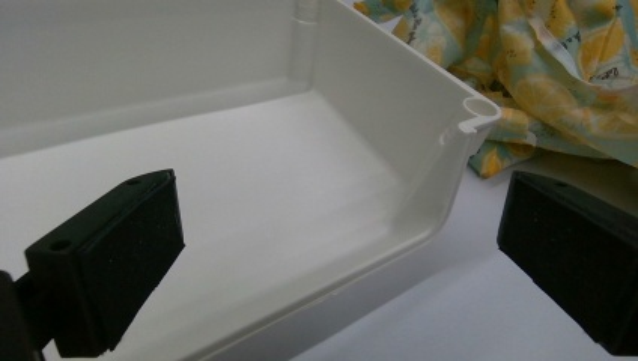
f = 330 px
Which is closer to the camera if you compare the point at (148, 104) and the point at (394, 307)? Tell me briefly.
The point at (394, 307) is the nearer one.

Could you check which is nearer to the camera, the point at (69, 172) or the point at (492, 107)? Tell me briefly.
The point at (492, 107) is the nearer one.

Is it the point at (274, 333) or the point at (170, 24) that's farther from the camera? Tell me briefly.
My answer is the point at (170, 24).

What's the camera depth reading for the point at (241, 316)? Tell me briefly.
Maybe 15.7 centimeters.

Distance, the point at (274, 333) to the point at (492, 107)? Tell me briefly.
I get 15.3 centimeters.

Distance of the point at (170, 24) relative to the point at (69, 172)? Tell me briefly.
About 12.0 centimeters, straight-line.

